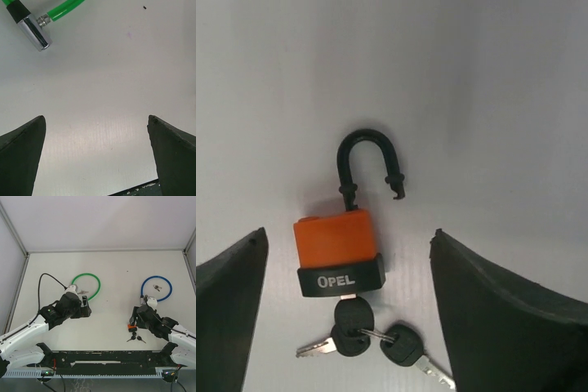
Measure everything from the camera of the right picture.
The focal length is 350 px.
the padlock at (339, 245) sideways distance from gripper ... left 0.005 m
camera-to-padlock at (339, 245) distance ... 0.186 m
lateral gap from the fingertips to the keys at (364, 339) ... right 0.008 m
